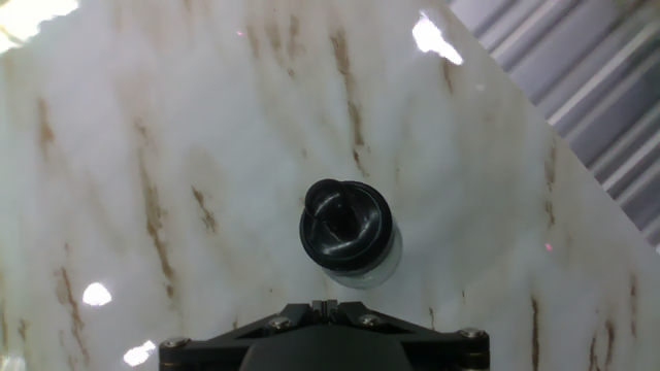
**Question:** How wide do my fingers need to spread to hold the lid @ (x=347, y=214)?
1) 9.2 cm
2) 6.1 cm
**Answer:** 2

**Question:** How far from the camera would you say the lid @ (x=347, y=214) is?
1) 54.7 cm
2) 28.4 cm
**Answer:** 2

